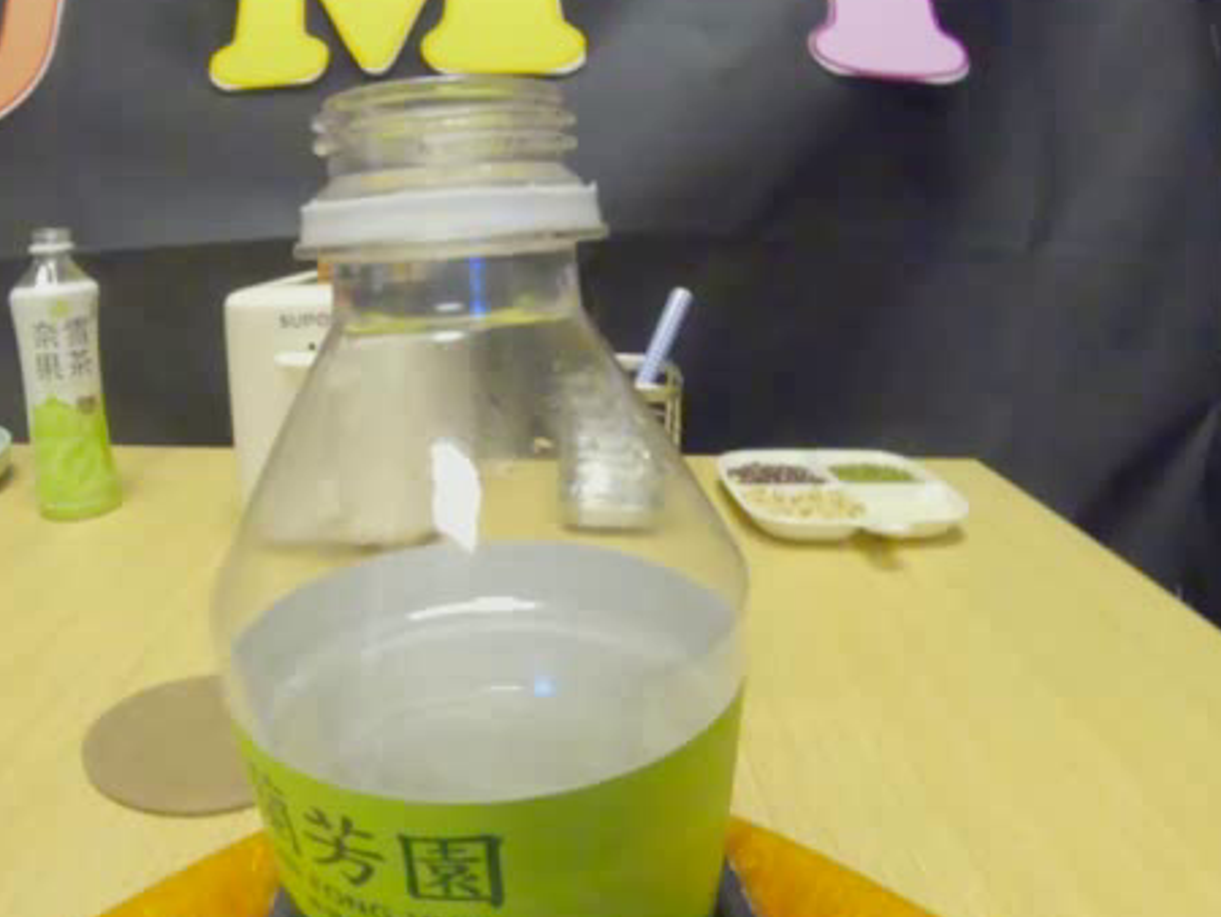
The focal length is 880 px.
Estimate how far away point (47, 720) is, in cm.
29.8
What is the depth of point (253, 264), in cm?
71.0
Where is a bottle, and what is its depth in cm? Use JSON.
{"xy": [484, 571], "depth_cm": 8.7}
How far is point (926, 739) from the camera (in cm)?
30.5
